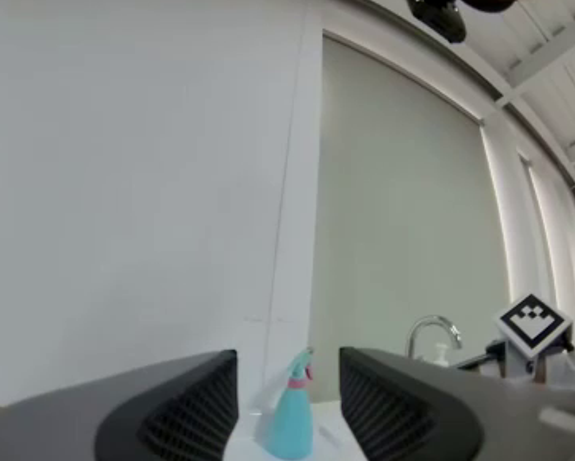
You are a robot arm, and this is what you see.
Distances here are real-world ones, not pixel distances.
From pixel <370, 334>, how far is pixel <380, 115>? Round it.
It's about 1.03 m.
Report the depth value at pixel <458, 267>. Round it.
Close to 1.01 m.
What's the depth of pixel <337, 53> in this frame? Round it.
I'd estimate 1.16 m.
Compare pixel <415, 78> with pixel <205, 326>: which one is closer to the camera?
Pixel <205, 326> is nearer.
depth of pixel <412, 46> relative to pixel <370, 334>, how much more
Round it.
Pixel <412, 46> is farther by 0.43 m.
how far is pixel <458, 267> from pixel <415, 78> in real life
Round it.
Approximately 1.27 m.
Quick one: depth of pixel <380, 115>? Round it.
1.11 m.
